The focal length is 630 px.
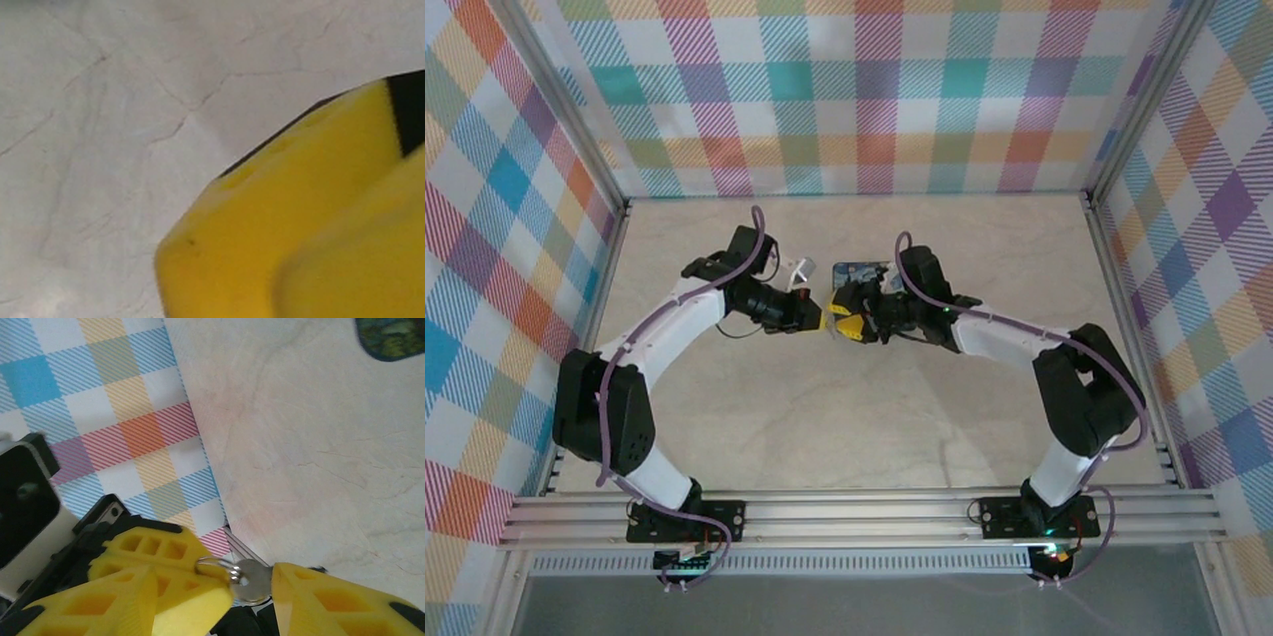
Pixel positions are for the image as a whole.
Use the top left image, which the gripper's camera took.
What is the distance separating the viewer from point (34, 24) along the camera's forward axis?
243 millimetres

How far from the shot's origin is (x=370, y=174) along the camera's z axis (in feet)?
0.41

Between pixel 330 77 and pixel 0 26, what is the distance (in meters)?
0.23

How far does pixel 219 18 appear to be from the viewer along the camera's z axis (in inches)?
12.71

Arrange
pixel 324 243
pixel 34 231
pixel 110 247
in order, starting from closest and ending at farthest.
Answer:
pixel 324 243 → pixel 34 231 → pixel 110 247

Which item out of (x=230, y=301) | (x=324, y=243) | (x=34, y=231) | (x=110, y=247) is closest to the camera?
(x=324, y=243)

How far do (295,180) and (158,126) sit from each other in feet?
0.59

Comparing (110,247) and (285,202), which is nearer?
(285,202)

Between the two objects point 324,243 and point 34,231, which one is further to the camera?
point 34,231

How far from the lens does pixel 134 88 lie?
0.926 ft

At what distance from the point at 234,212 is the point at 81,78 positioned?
0.541 ft

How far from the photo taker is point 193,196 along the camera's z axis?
312mm

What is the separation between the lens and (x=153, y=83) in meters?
0.29

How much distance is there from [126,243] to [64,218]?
3.7 cm

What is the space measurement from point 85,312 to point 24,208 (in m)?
0.06

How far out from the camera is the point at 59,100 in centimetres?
25.3

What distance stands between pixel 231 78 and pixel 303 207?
22.0 centimetres

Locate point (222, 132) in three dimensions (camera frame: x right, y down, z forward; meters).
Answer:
(0.004, -0.013, 0.327)

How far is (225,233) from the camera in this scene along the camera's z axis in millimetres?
111

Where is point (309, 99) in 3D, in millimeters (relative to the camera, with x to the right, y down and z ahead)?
(57, -35, 385)

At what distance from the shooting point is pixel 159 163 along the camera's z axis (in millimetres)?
295

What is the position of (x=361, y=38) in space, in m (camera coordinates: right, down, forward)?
(0.096, -0.077, 0.427)
